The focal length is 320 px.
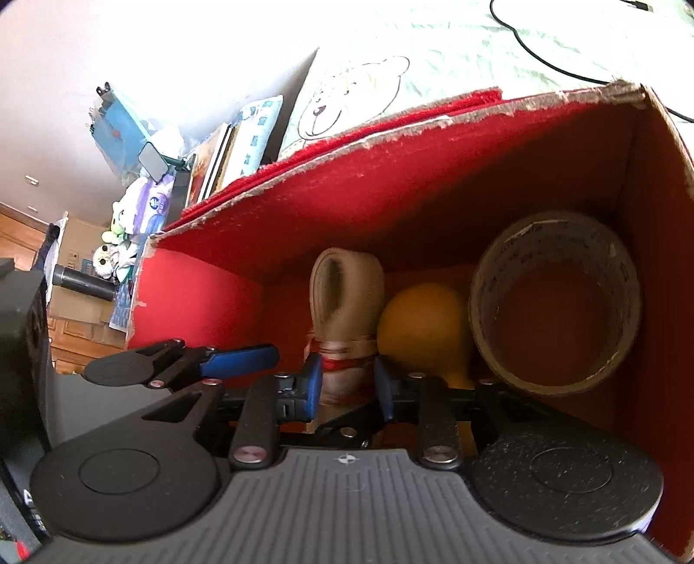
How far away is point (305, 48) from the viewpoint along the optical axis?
43.8 cm

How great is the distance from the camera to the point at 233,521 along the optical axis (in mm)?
37

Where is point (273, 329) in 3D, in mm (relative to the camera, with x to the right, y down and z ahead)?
(-67, 44, 278)

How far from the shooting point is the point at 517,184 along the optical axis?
0.113m

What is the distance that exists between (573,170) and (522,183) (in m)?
0.023

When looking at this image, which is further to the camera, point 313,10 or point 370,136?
point 313,10

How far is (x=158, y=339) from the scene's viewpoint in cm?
20.1

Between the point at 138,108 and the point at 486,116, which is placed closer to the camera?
the point at 486,116

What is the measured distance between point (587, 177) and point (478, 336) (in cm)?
8.1

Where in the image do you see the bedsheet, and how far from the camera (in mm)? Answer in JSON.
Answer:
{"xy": [456, 52], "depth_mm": 262}

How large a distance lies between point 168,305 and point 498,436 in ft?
0.738

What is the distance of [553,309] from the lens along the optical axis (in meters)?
0.156

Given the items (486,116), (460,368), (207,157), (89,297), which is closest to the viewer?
(486,116)

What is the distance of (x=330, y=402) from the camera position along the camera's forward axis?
0.452ft

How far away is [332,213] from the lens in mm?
153

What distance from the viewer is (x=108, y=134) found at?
58.2 cm

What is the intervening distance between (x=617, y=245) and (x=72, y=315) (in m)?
1.243

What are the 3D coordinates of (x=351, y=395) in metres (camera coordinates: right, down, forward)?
(0.001, 0.052, 0.140)
